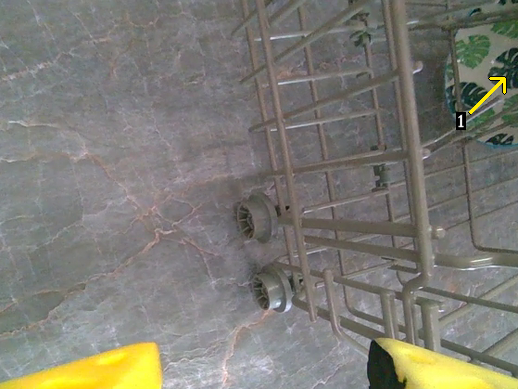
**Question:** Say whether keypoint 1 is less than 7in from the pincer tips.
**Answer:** no

